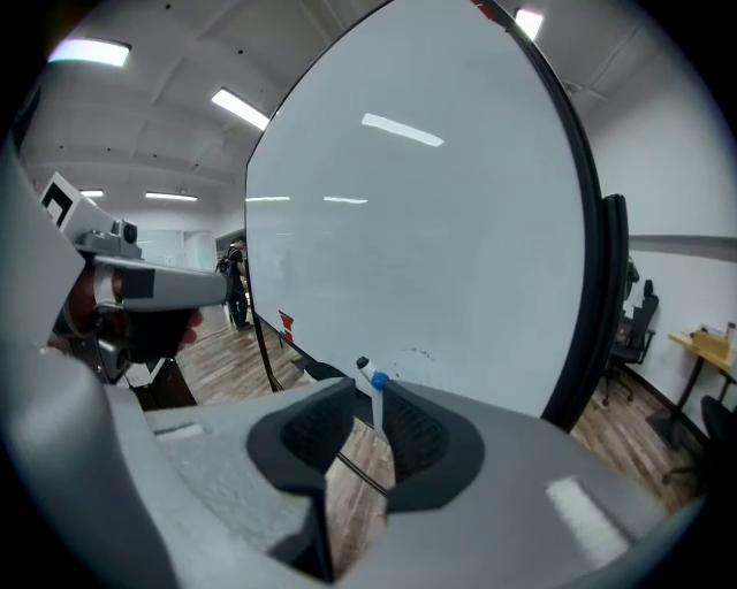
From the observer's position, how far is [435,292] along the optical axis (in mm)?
203

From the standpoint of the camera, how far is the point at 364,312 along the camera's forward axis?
294mm

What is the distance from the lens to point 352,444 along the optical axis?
3.034 feet

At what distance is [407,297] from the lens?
9.16 inches

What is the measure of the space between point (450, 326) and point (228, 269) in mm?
3408

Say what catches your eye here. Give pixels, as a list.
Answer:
- blue cap (375, 380)

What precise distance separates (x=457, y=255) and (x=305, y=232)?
1.112 ft

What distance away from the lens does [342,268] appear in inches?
12.39

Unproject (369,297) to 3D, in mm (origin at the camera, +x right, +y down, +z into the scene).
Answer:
(0, 7, 281)

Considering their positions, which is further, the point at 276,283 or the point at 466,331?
the point at 276,283

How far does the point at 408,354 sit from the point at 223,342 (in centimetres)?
315.9

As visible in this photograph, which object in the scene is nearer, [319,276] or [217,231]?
[319,276]

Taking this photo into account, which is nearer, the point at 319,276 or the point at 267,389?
the point at 319,276

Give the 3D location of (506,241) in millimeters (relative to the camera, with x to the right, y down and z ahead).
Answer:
(135, -52, 142)

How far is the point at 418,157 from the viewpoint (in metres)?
0.182

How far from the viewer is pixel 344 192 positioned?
10.95 inches

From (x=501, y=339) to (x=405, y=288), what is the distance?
132mm

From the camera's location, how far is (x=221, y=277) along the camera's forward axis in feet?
0.351
